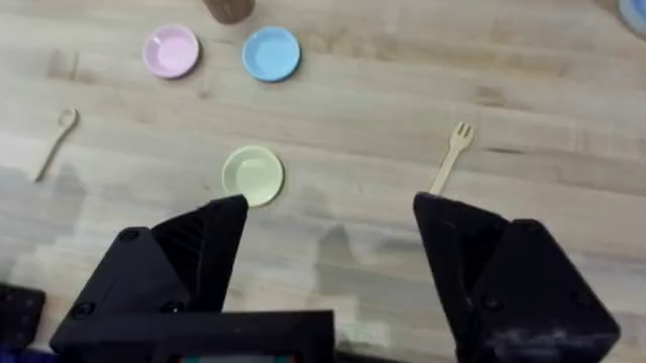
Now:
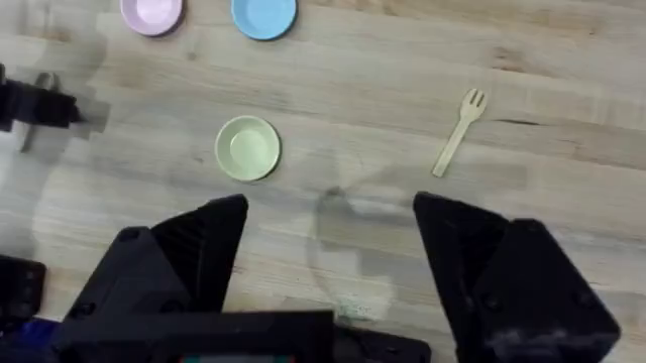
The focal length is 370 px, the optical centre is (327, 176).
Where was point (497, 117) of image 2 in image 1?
[483, 147]
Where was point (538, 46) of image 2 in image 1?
[515, 85]
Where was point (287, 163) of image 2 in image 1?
[289, 190]
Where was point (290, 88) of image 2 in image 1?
[293, 122]
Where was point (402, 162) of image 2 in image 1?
[398, 189]
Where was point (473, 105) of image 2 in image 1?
[461, 136]
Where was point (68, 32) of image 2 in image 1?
[92, 75]
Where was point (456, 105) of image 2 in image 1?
[446, 136]
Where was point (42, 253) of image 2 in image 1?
[44, 281]
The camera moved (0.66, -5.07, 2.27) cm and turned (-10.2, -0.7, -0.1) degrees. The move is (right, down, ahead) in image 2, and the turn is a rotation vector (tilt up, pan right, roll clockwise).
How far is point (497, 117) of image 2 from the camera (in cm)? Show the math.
Match in image 1: (483, 147)
Lens distortion: small
Corrected for the turn = (483, 147) rotated by (10.2, 0.7, 0.1) degrees = (493, 79)
Parallax in y = 79 - 117 = -38 px
Pixels from centre = 79 - 176 = -97 px
Depth = (focal length × move down - pixels from centre × move ahead) / parallax = (370 × (-5.07) - (-97) × 2.27) / (-38) = (-1875.9 - (-220.19)) / (-38) = -1655.71 / (-38) = 43.6 cm
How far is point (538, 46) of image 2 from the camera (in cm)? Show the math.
Match in image 1: (515, 85)
Lens distortion: small
Corrected for the turn = (515, 85) rotated by (10.2, 0.7, 0.1) degrees = (533, 11)
Parallax in y = 11 - 46 = -35 px
Pixels from centre = 11 - 176 = -165 px
Depth = (focal length × move down - pixels from centre × move ahead) / parallax = (370 × (-5.07) - (-165) × 2.27) / (-35) = (-1875.9 - (-374.55)) / (-35) = -1501.35 / (-35) = 42.9 cm
